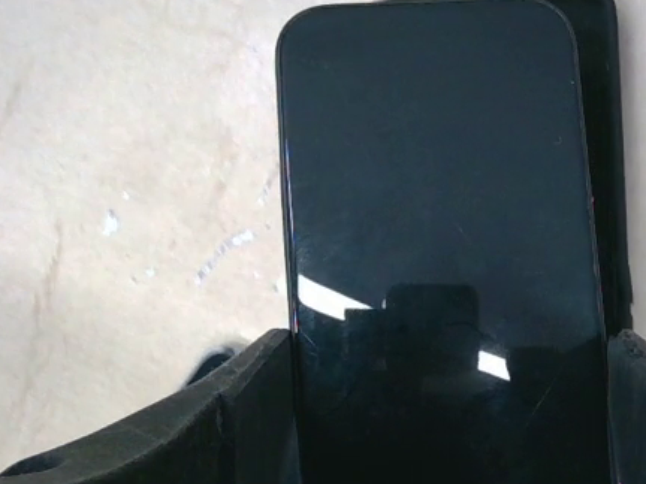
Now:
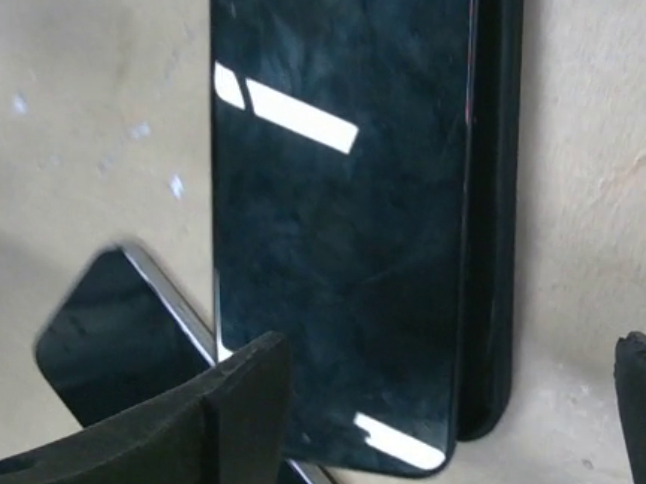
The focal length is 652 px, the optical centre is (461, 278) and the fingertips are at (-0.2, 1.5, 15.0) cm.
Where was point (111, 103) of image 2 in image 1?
[211, 214]
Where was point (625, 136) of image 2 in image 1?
out of view
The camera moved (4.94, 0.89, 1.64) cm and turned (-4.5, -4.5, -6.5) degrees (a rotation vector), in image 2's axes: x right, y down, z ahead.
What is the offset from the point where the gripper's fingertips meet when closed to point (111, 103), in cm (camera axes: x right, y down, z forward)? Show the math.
Match in image 1: (211, 214)
Lens distortion: small
With the camera's turn undone = (211, 214) rotated by (4.5, 4.5, 6.5) degrees = (277, 139)
Parallax in x = 277 − 111 = 166 px
Pixels from centre = 277 − 461 = -184 px
Depth = (focal length × move right − pixels from centre × move ahead) ÷ parallax = (652 × 4.94 − (-184) × 1.64) ÷ 166 = (3220.88 − (-301.76)) ÷ 166 = 3522.64 ÷ 166 = 21.2 cm
Right of the camera = (x − centre x) × depth ÷ focal length = (111 − 461) × 21.2 ÷ 652 = -11.4 cm
Down from the camera = (y − centre y) × depth ÷ focal length = (103 − 278) × 21.2 ÷ 652 = -5.7 cm
Offset = (right, down, depth) − fingertips = (-11.4, -5.7, 21.2) − (-0.2, 1.5, 15.0) = (-11.2, -7.2, 6.2) cm
Is that point where the fingertips would close? no
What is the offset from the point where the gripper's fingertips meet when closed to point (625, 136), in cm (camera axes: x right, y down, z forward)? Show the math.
Match in image 1: out of view, so can't triangulate
Depth ≈ 15.7 cm
Right of the camera = (x − centre x) × depth ÷ focal length = (625 − 461) × 15.7 ÷ 652 = 3.9 cm
Down from the camera = (y − centre y) × depth ÷ focal length = (136 − 278) × 15.7 ÷ 652 = -3.4 cm
Offset = (right, down, depth) − fingertips = (3.9, -3.4, 15.7) − (-0.2, 1.5, 15.0) = (4.1, -4.9, 0.7) cm
Is that point where the fingertips would close? no
